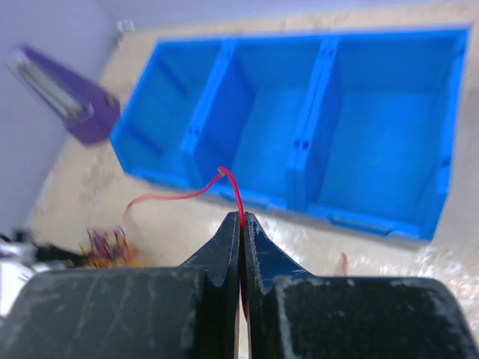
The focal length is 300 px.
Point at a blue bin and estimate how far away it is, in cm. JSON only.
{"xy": [330, 126], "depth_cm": 41.7}
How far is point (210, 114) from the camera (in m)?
0.42
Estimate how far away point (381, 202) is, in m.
0.39
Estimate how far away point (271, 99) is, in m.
0.52
